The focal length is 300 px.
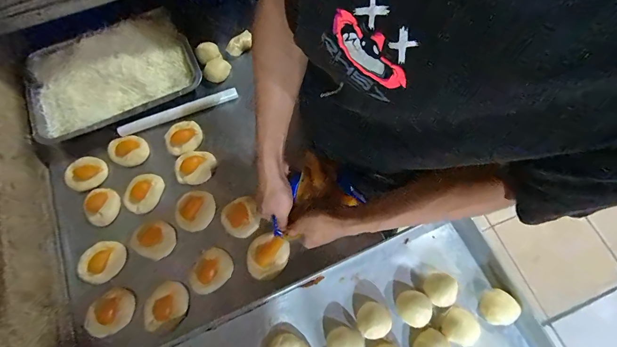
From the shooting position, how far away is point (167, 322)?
500 mm

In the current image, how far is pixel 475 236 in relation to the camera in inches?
21.39

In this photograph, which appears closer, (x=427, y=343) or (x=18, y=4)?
(x=427, y=343)

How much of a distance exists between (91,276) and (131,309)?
0.09 meters

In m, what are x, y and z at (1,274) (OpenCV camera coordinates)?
(-0.452, 0.148, 0.441)

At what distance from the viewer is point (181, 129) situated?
61.8cm

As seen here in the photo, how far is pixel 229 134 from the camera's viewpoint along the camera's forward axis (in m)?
0.62

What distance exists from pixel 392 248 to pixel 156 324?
1.396ft

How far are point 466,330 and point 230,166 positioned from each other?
0.51 meters

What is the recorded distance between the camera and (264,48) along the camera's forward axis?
390mm

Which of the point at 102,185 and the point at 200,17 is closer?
the point at 102,185

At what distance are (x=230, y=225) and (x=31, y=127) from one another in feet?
1.47

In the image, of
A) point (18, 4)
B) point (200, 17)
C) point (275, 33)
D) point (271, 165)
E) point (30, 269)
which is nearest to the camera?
point (275, 33)

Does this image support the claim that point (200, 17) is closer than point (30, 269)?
No

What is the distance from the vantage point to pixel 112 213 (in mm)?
583

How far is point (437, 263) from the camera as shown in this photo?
0.53m

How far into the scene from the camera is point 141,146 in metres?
0.61

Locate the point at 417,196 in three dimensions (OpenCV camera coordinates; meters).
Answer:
(0.144, 0.031, 0.397)

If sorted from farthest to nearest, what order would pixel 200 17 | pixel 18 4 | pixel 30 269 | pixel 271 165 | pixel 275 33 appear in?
pixel 200 17
pixel 18 4
pixel 30 269
pixel 271 165
pixel 275 33

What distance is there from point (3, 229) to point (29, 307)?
13.0 cm

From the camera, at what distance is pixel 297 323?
1.660ft

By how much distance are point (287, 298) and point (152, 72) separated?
54.2cm

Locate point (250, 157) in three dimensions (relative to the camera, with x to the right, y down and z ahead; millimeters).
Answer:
(-120, -33, 617)
